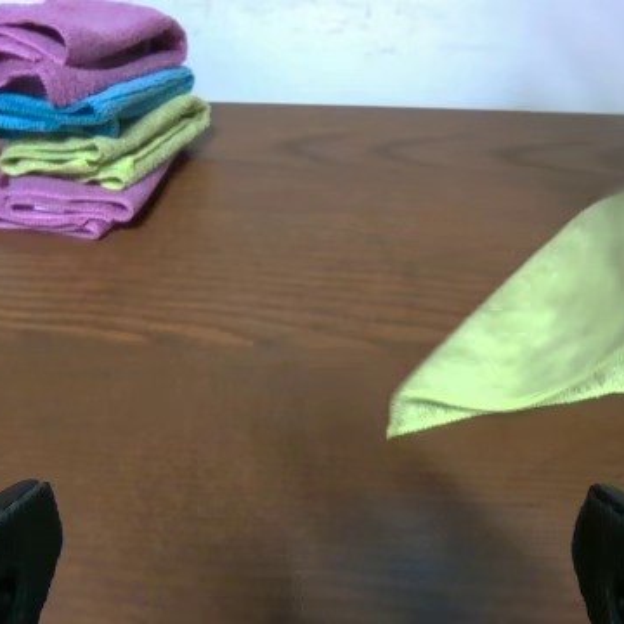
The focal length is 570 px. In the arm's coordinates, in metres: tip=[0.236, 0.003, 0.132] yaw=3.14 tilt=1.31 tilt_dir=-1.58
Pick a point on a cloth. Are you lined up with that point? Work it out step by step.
Cloth: at (56, 49)
Spot straight below the gripper: below the picture
Error right in the picture ≈ -0.168 m
Error up in the picture ≈ 0.337 m
Picture right, in the arm's axes = (cos(yaw), sin(yaw)) = (cos(3.14), sin(3.14)) = (-1.000, 0.002)
Picture up, in the arm's axes = (-sin(yaw), cos(yaw)) = (-0.002, -1.000)
Move = error right · picture right + error up · picture up = -0.168 · (-1.000, 0.002) + 0.337 · (-0.002, -1.000) = (0.167, -0.337) m
Target = tip + move = (0.236, 0.003) + (0.167, -0.337) = (0.403, -0.334) m
Length of the move = √(0.167² + (-0.337)²) = 0.376 m
Lined up (within 0.02 m)? 0.376 ≥ 0.02, so no
